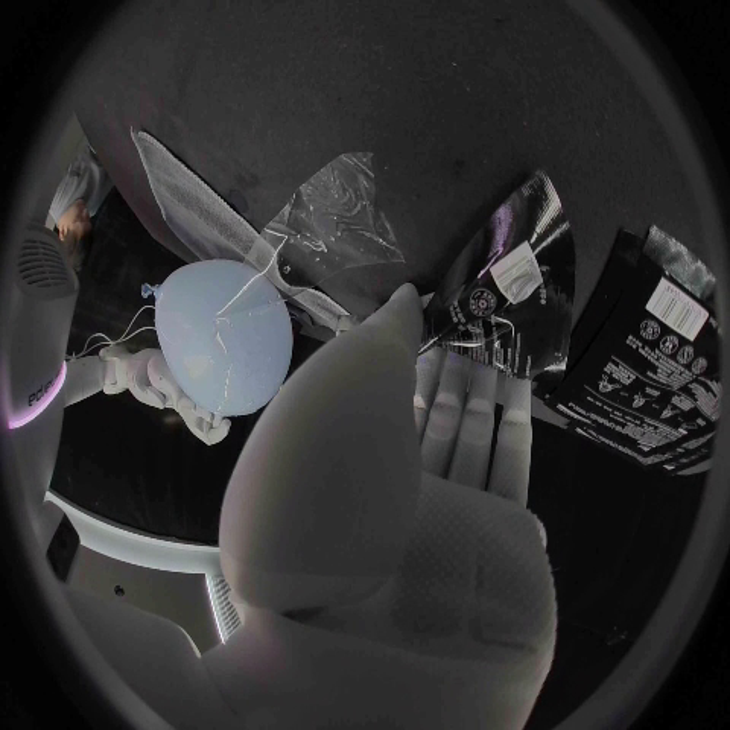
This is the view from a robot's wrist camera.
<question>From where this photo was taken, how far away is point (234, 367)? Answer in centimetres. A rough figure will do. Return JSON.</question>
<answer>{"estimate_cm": 21}</answer>
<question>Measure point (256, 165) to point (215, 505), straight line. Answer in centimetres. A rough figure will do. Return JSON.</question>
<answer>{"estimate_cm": 177}</answer>
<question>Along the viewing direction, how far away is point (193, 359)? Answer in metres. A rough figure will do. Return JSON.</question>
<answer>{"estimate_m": 0.18}</answer>
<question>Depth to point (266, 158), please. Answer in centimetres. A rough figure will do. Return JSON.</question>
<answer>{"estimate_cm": 8}</answer>
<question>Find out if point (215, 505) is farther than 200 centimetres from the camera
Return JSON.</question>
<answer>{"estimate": false}</answer>
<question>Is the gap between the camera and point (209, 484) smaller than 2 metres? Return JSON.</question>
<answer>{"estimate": true}</answer>
